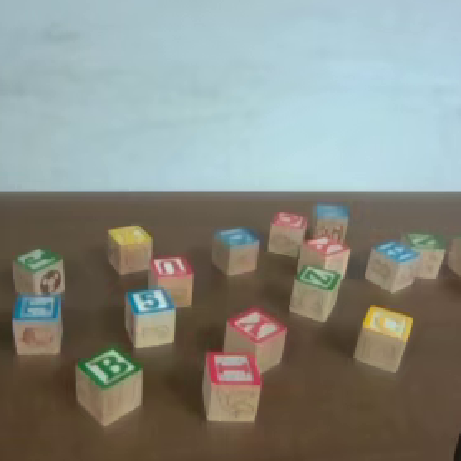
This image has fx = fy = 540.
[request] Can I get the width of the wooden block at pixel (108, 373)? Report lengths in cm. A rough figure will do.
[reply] 5 cm
